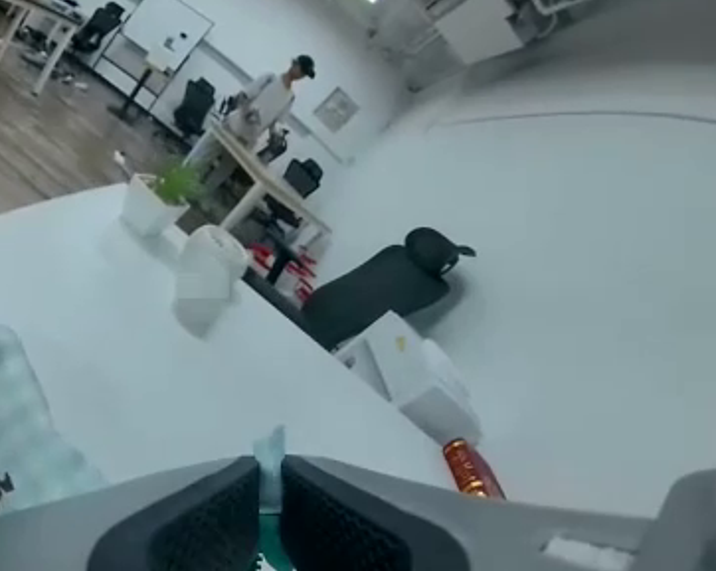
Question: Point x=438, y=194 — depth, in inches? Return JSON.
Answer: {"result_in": 74.2}

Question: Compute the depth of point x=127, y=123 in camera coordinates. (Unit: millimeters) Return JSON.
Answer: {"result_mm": 2790}

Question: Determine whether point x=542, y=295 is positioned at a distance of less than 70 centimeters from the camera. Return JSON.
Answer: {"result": false}

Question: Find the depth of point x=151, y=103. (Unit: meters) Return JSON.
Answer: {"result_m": 3.527}

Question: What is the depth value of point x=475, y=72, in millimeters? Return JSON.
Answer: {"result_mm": 3077}

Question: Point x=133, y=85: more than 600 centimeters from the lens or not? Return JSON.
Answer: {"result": false}

